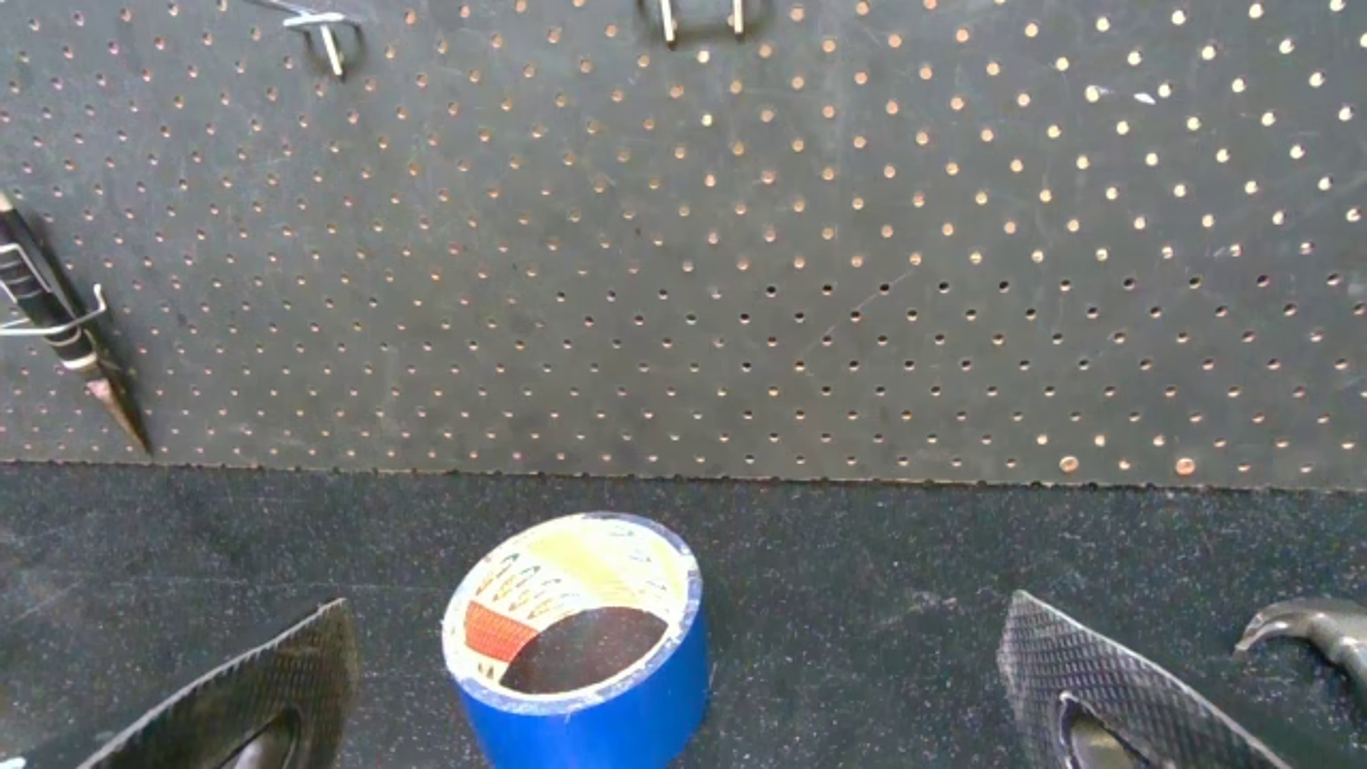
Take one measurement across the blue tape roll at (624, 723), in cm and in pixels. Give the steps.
True size: about 8.7 cm
Edges: (445, 640), (703, 640)
Size in the image = 703 - 445 = 258 px
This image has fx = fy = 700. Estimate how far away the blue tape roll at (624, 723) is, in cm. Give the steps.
Depth = focal length * true size / size in the image = 700 * 8.7 / 258 = 23.6 cm
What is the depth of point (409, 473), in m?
0.405
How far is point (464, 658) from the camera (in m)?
0.228
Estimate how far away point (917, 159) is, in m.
0.290
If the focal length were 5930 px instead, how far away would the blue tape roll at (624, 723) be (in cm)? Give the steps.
Depth = focal length * true size / size in the image = 5930 * 8.7 / 258 = 200.0 cm
